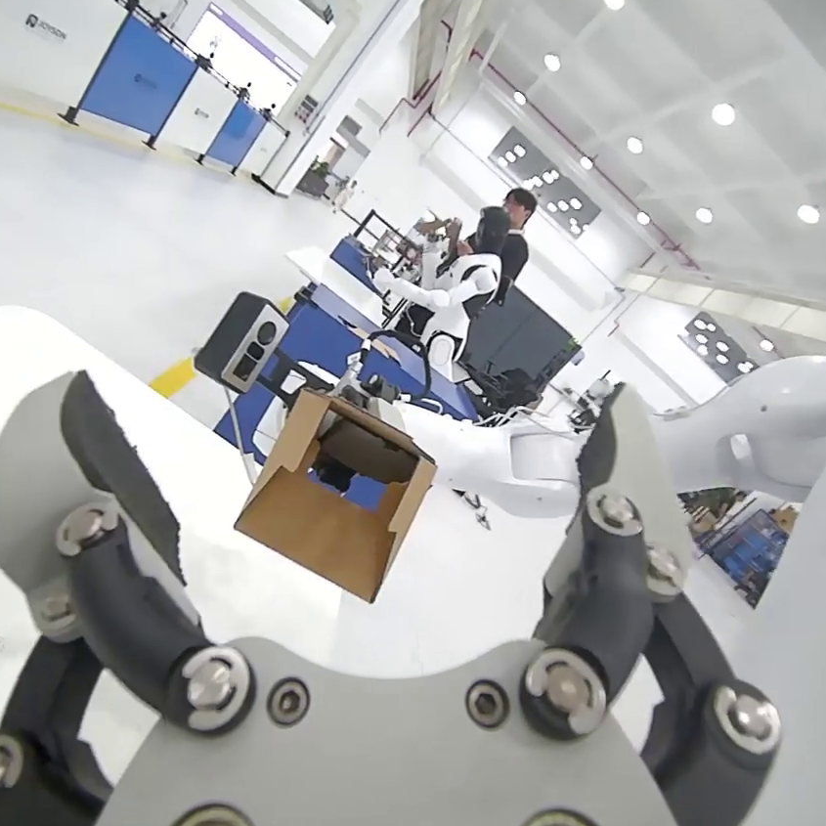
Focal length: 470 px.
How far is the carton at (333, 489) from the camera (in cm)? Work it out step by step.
Actual span ≈ 8.0 cm
Edge pixels: (267, 456), (410, 527)
Apparent span = √((410 - 267)² + (527 - 456)²) = 160 px
Distance from the camera = focal length × actual span / apparent span = 470 × 8.0 / 160 = 23.5 cm
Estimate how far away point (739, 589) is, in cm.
580.1
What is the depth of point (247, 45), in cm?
619.1
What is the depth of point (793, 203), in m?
5.63
